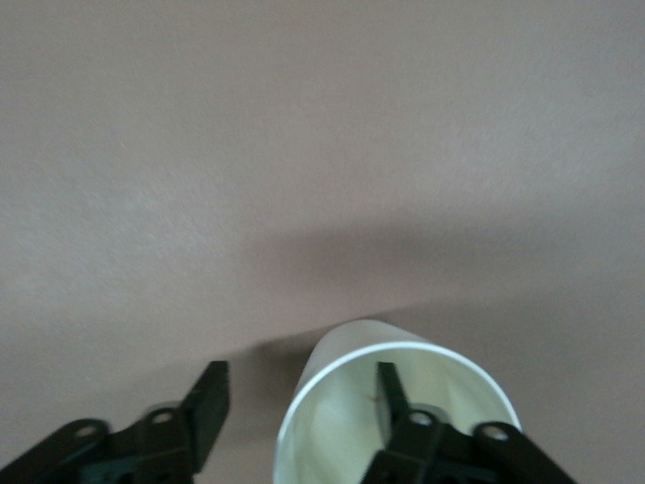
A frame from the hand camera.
Forward gap along the gripper's pointing direction between gripper tips and the cup at (338, 429)? Reply in plain English. Answer: To be level with the cup at (338, 429), the gripper must still advance 2.7 cm.
Which way to the cup at (338, 429) from the tool tip, left or right? Reply in plain English. Answer: To grasp the cup at (338, 429), the jaws have to slide right.
How big a vertical shift, in the tool frame, aims the gripper at the cup at (338, 429)? Reply in plain English. Answer: The gripper's vertical error to the cup at (338, 429), expressed in its own frame, is 3.1 cm down.
